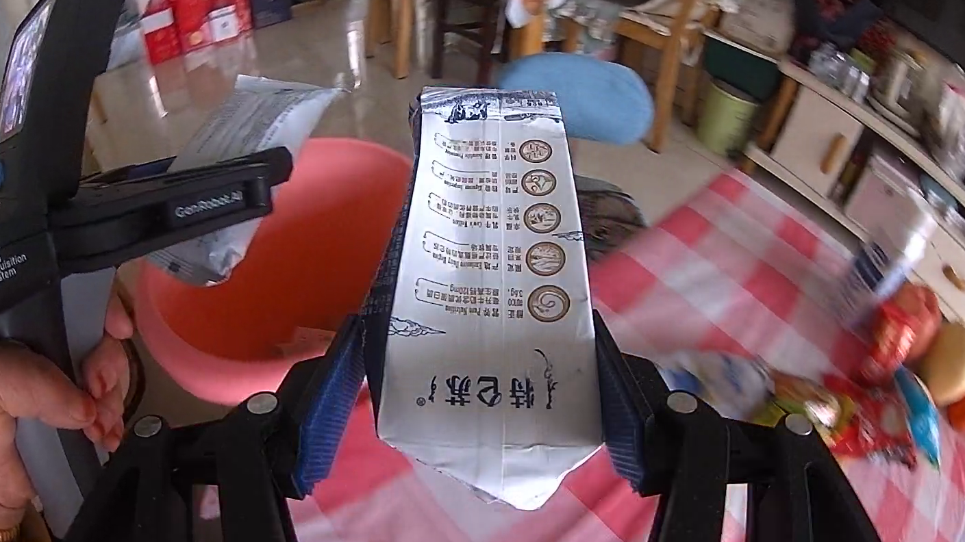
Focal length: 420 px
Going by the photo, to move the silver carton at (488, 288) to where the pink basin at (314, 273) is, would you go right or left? Left
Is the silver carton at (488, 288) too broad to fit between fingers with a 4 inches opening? No
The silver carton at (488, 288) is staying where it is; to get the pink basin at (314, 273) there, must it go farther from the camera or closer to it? Closer
